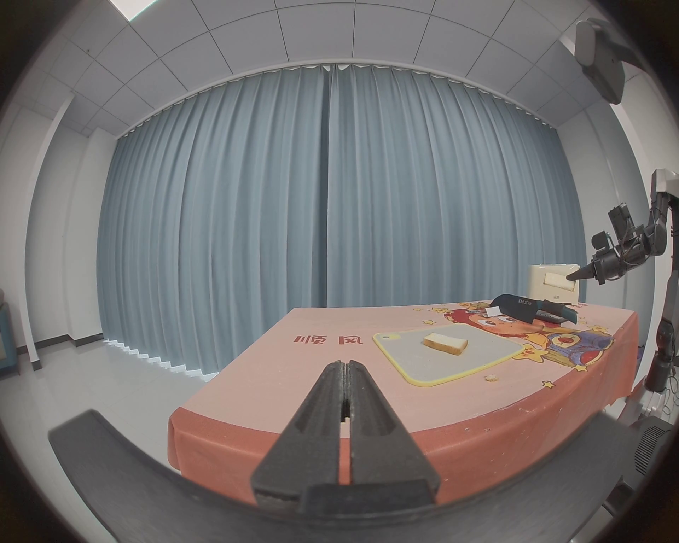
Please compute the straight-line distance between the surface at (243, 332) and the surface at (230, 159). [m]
1.348
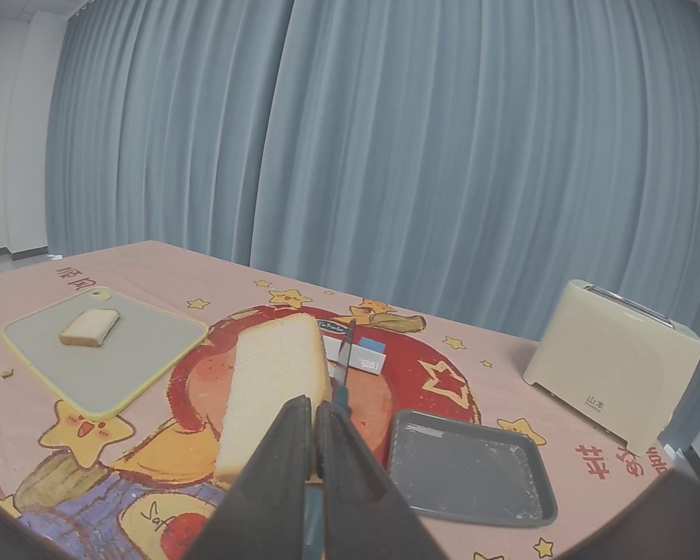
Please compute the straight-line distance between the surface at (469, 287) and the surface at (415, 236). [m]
0.297
